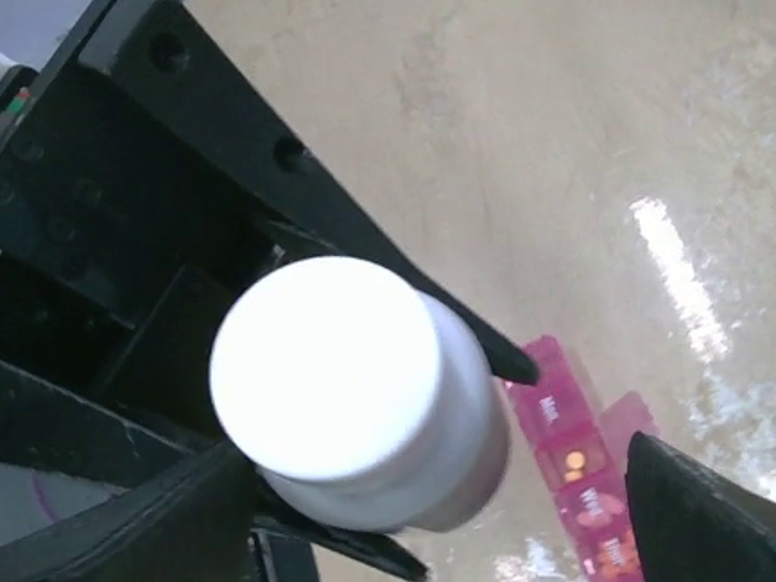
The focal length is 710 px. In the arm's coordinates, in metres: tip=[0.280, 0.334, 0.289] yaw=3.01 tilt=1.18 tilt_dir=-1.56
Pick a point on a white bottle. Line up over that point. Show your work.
White bottle: at (352, 382)
Spot straight below the gripper: (441, 450)
Offset right in the image: about -0.001 m
Offset up in the image: about 0.004 m
Image right, in the arm's axes = (cos(yaw), sin(yaw)) = (cos(3.01), sin(3.01)) = (-0.991, 0.131)
Image up, in the arm's axes = (-sin(yaw), cos(yaw)) = (-0.131, -0.991)
Move = offset right * image right + offset up * image up = -0.001 * (-0.991, 0.131) + 0.004 * (-0.131, -0.991) = (0.000, -0.004) m
Goal = tip + move = (0.280, 0.334) + (0.000, -0.004) = (0.280, 0.330) m
Distance to move = sqrt(0.000^2 + (-0.004)^2) = 0.004 m
Lined up before moving (within 0.02 m)? 0.004 < 0.02, so yes
